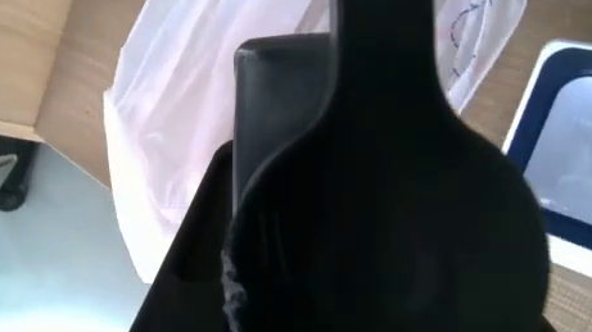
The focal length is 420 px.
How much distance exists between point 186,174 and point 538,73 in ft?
0.892

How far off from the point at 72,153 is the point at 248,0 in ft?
1.145

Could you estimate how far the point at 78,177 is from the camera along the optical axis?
175.6cm

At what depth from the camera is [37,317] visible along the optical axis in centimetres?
177.9

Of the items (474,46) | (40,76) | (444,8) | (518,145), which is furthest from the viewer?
(40,76)

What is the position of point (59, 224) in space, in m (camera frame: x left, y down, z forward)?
(1.043, 0.261, 1.790)

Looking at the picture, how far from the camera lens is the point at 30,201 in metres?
1.927

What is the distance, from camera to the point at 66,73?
568 millimetres

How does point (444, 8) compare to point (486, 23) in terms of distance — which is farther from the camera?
point (444, 8)

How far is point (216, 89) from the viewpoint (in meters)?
0.359

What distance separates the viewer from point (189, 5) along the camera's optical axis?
0.934ft

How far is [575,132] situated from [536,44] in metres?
0.098

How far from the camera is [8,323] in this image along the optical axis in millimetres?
1889

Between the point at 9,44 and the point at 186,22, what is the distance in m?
0.397

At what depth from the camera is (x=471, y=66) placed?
25.9cm

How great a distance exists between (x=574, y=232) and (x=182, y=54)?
267 millimetres

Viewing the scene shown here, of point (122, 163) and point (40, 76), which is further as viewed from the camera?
point (40, 76)

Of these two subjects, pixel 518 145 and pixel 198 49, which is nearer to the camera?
pixel 518 145

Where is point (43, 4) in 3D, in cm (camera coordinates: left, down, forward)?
(34.1, -21.9, 54.9)

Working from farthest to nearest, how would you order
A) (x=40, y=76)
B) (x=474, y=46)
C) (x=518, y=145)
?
(x=40, y=76), (x=474, y=46), (x=518, y=145)

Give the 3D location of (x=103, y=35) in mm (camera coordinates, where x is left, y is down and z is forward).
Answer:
(249, -170, 532)

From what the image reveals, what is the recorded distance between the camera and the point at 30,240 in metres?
1.887

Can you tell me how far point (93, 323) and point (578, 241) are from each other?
5.825 feet
